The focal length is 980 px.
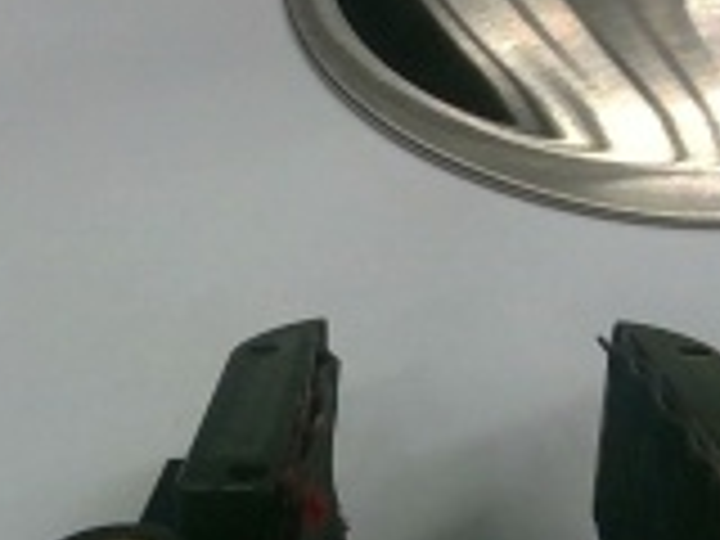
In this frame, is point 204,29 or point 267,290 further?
point 204,29

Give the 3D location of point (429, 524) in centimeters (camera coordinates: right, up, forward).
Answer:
(0.9, -3.1, 11.8)

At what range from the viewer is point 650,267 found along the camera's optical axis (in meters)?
0.14

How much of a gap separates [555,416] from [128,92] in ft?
0.32

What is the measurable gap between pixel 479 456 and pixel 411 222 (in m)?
0.04

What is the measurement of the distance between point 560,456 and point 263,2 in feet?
0.37

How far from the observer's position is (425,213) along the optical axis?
15.4 cm

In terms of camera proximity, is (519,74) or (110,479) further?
(519,74)

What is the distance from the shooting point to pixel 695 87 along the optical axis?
0.16 meters

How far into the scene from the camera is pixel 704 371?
0.260 ft

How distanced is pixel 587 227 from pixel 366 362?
0.136ft

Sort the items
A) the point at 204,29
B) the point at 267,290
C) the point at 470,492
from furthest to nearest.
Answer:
1. the point at 204,29
2. the point at 267,290
3. the point at 470,492

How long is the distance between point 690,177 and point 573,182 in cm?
1.8

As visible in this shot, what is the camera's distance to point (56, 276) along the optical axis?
5.86 inches

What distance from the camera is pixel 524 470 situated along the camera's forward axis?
122 millimetres

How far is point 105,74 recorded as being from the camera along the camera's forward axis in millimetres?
181

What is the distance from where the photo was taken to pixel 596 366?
13.3 cm

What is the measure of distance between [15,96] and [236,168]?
4.6 centimetres

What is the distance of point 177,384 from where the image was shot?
13.4cm

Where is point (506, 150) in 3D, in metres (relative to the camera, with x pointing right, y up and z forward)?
(0.023, 0.019, 0.158)

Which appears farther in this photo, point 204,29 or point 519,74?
point 204,29

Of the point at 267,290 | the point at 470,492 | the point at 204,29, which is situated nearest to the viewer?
the point at 470,492

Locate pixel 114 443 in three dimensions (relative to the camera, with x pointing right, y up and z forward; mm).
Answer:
(-32, -23, 129)
